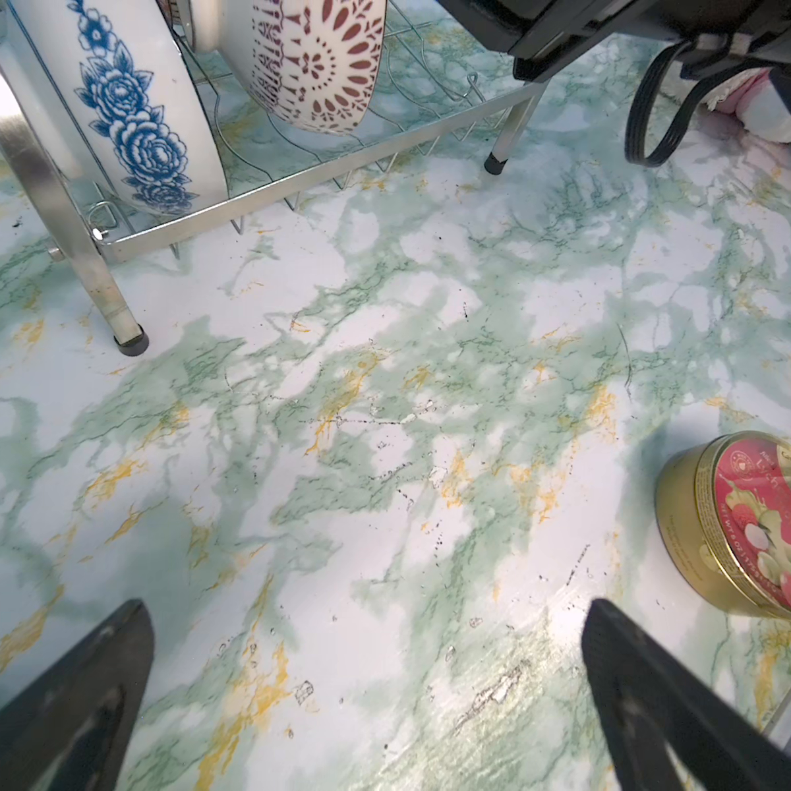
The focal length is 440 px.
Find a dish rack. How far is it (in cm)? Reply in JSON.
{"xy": [428, 103], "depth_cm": 39.7}
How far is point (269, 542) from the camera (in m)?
0.231
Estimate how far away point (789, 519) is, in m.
0.255
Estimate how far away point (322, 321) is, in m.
0.288
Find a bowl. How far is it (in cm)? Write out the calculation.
Position in the image: (107, 53)
Edge pixels: (68, 119), (187, 71)
Apparent size = sqrt((187 - 68)**2 + (119 - 71)**2) = 128 px
Actual size ~ 4.8 cm
Distance = focal length * actual size / apparent size = 440 * 4.8 / 128 = 16.5 cm
